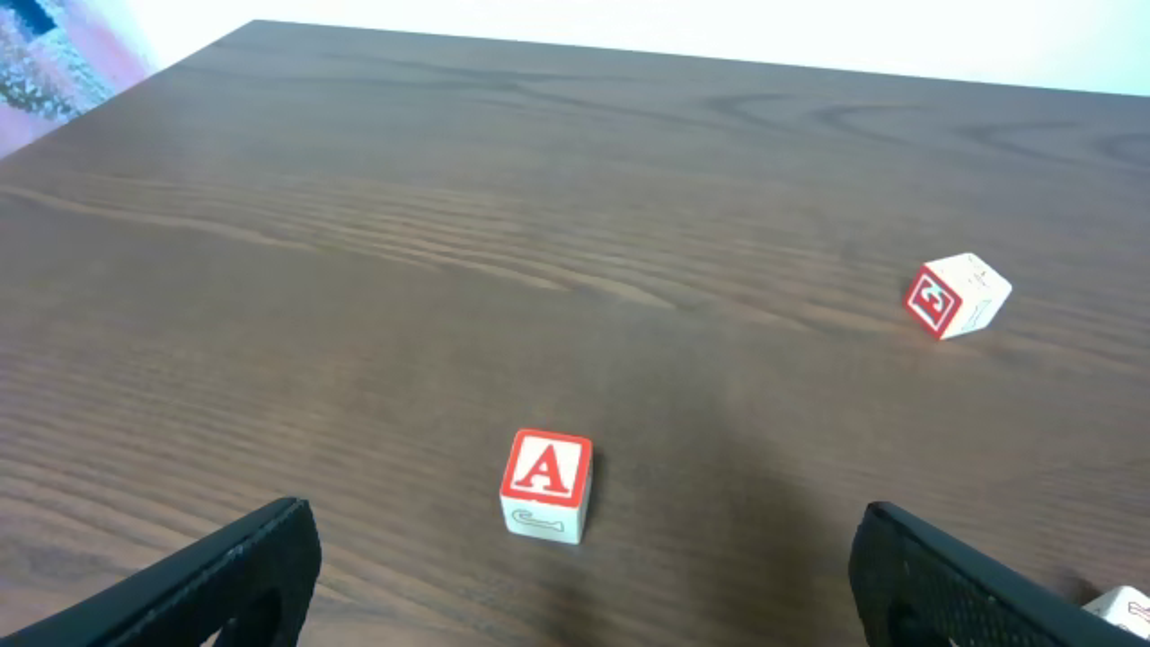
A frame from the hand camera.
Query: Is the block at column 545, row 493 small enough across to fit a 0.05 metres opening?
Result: Yep.
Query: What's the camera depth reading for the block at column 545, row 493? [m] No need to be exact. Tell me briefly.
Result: The block at column 545, row 493 has a depth from the camera of 0.21 metres.
